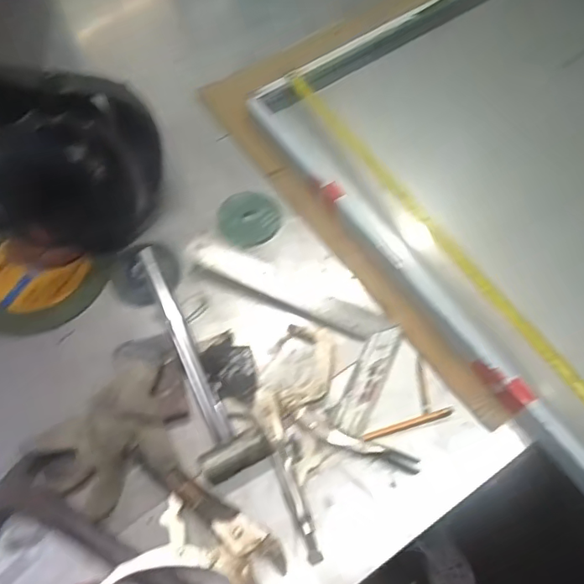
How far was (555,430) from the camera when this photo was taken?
1.739 ft

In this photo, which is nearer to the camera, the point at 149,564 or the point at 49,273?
the point at 149,564

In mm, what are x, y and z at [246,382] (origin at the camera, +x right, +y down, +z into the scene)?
(-55, 108, 610)

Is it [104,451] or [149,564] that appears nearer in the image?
[149,564]

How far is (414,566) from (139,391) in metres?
0.906

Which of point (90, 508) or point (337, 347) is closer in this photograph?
point (90, 508)

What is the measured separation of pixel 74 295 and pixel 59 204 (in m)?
0.144

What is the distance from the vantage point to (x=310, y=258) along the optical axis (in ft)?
2.245

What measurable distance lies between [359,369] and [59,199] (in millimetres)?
488

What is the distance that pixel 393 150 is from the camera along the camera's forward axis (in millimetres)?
780

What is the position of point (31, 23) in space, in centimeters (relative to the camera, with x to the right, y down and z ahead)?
(-49.7, -51.2, 96.9)

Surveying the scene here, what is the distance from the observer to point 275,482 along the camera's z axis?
0.571 m

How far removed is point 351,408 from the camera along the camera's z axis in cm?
59.6

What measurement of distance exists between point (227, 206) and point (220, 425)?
1.052 feet

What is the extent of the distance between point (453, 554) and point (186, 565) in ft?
2.957

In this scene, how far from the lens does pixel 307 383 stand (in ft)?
1.994

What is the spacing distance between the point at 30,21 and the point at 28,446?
32.48 inches

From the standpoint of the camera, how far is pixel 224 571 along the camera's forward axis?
510mm

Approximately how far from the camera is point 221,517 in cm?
53.6

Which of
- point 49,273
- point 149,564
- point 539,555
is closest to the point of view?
point 149,564

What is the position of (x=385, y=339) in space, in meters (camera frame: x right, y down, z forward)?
(0.115, 0.058, 0.626)

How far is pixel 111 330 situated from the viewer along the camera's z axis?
0.660 m

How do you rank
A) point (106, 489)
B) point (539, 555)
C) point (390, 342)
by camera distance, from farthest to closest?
point (539, 555)
point (390, 342)
point (106, 489)
